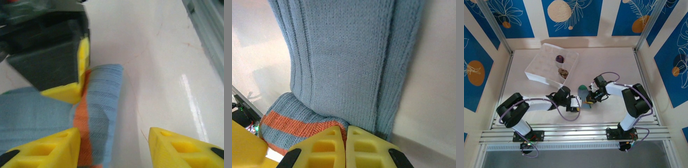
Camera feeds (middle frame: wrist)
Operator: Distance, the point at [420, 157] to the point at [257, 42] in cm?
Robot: 18.2 centimetres
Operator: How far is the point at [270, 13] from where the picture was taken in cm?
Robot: 11.0 centimetres
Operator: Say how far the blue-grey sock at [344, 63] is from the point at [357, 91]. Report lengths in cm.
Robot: 1.7 centimetres
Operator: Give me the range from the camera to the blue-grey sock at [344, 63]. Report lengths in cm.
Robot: 7.4 centimetres
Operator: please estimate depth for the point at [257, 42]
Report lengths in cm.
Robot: 15.3 centimetres
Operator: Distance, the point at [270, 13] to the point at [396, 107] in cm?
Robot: 11.7 centimetres
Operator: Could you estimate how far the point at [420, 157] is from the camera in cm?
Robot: 7.7 centimetres
